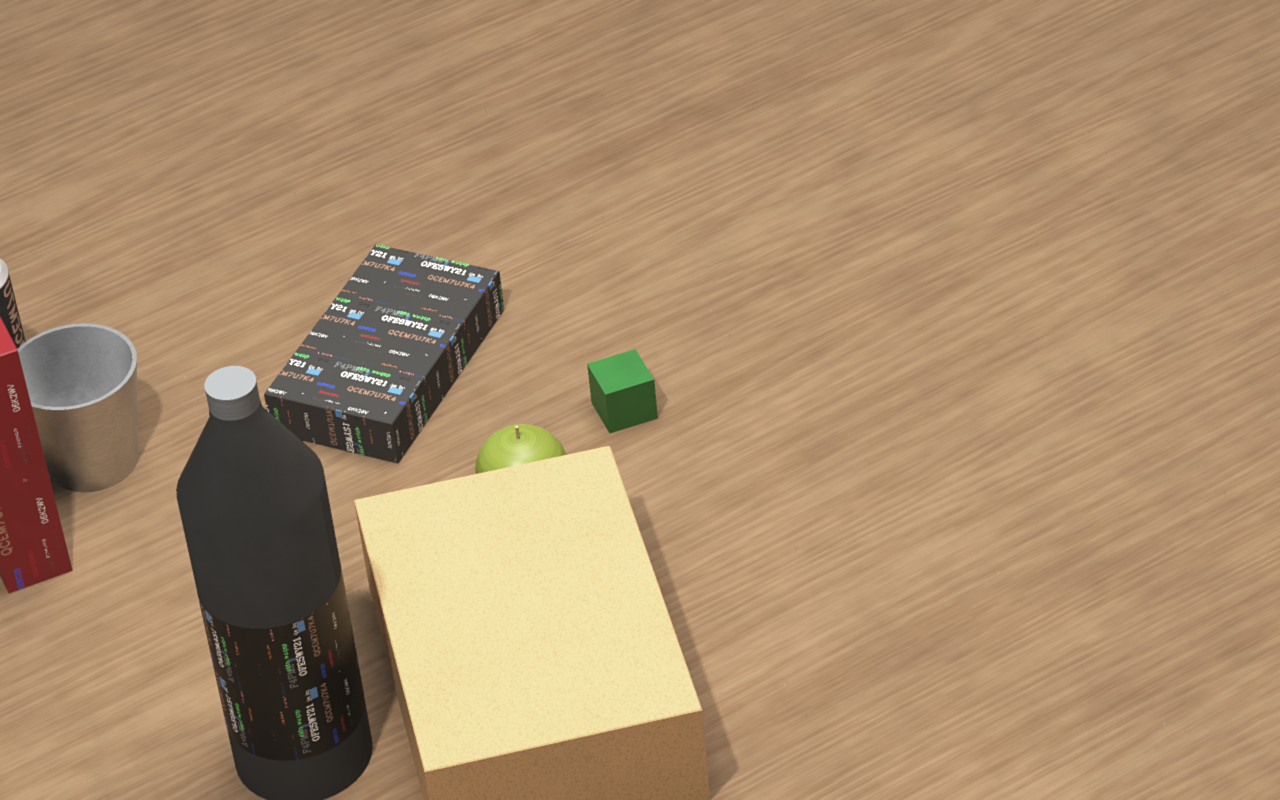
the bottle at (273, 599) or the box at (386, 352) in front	The bottle.
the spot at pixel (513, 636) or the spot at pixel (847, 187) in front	The spot at pixel (513, 636).
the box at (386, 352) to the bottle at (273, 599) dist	0.4 meters.
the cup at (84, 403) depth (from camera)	2.4 meters.
